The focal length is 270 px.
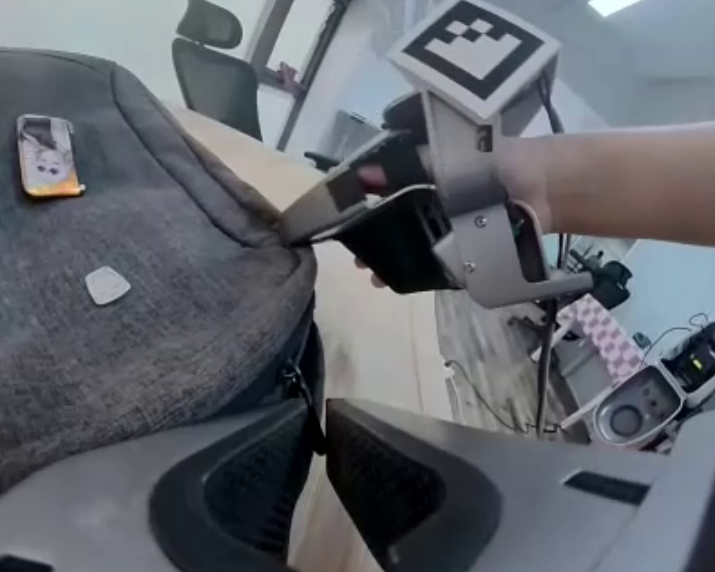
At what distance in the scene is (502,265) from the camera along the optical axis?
4.96 inches

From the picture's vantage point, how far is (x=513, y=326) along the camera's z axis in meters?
2.589

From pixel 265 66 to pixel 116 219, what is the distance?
158.4cm

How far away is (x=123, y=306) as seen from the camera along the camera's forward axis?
0.309 ft

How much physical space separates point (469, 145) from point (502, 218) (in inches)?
1.46

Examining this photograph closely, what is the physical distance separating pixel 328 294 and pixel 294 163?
1.250ft

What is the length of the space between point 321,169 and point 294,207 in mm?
1066

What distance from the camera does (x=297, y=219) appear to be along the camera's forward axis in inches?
6.56

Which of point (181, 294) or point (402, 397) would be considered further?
point (402, 397)

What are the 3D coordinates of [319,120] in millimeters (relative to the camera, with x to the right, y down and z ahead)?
(-286, -1415, 2084)

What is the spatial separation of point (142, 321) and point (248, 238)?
10.3 cm

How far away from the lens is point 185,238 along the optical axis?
14.6 cm

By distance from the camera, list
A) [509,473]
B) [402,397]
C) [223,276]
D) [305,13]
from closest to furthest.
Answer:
[509,473] < [223,276] < [402,397] < [305,13]

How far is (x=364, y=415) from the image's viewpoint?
0.101 meters

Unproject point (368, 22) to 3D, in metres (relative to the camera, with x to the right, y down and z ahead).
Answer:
(0.177, -2.054, 1.637)

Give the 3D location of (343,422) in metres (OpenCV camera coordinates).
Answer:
(-0.004, 0.054, 0.102)

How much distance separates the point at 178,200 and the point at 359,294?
18.1cm

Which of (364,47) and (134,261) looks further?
(364,47)

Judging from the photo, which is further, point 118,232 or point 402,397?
point 402,397

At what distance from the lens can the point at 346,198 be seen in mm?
146

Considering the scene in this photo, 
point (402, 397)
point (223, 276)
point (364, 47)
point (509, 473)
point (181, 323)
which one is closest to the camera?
point (509, 473)

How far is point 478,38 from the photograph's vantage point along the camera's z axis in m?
0.098

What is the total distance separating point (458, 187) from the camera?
11.3cm
